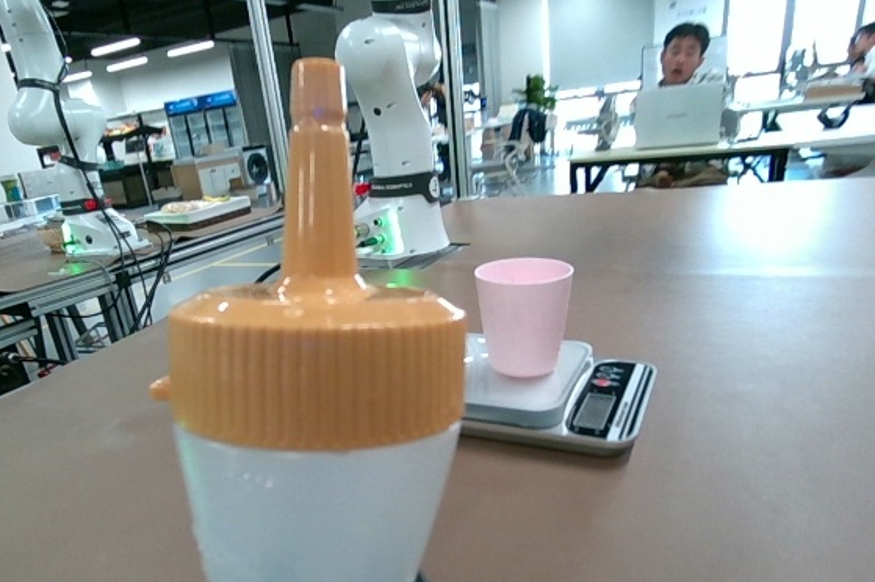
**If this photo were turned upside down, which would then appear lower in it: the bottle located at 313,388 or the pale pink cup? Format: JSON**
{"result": "the pale pink cup"}

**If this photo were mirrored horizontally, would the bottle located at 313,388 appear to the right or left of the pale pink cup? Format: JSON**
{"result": "right"}

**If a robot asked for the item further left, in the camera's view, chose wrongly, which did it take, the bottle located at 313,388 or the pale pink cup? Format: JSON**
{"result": "the pale pink cup"}

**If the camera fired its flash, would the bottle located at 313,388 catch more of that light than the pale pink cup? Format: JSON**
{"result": "yes"}

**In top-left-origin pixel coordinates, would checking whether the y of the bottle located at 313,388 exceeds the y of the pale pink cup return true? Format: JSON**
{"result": "yes"}

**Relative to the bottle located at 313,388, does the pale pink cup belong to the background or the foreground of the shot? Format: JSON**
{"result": "the background"}

